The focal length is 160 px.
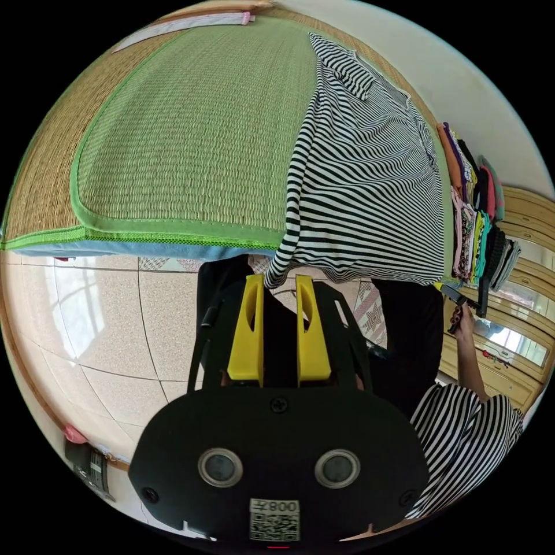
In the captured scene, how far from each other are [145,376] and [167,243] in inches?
45.67

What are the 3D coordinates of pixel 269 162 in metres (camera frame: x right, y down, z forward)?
(-0.012, -0.141, 0.164)

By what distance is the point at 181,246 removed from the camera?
0.541 ft

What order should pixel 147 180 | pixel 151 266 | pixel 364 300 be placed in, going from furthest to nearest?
pixel 364 300, pixel 151 266, pixel 147 180

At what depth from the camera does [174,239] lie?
0.151m

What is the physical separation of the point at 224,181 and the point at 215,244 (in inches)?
2.74

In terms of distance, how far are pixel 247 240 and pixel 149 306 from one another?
84.5 cm

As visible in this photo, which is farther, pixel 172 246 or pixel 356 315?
pixel 356 315

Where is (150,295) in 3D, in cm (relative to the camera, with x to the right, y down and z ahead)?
(-66.5, 7.0, 68.2)

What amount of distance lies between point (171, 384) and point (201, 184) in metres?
1.214

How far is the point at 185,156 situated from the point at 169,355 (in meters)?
1.028

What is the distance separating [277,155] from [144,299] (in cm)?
89.8

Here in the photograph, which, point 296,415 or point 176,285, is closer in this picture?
point 296,415

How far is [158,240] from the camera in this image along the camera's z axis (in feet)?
0.473

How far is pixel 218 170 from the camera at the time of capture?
146mm

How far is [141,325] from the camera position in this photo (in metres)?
0.688

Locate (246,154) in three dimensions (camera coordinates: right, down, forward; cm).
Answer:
(-3.8, -14.7, 15.3)

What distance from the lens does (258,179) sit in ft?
0.534

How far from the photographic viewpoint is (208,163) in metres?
0.140

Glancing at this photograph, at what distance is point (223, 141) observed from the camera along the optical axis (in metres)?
0.139

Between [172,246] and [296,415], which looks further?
[172,246]

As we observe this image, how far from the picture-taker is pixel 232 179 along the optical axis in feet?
0.504

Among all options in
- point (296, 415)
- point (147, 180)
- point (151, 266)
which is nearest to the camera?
point (296, 415)
